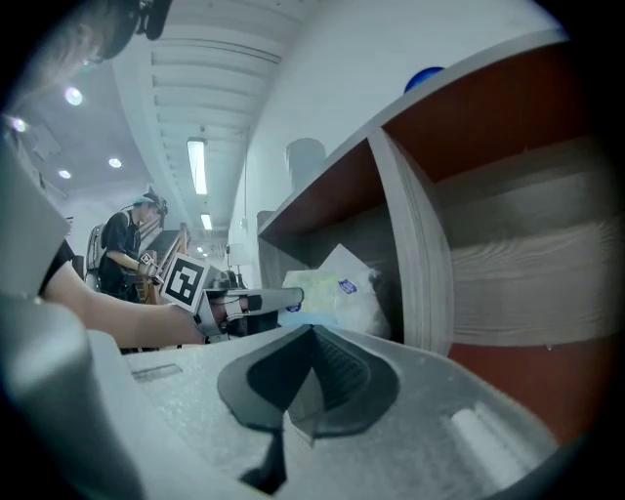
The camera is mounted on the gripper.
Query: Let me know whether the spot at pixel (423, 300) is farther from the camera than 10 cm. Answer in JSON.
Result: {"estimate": false}
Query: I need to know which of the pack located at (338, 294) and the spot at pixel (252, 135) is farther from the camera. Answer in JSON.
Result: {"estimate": "spot at pixel (252, 135)"}
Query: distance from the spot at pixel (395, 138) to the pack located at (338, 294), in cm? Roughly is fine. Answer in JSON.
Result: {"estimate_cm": 18}
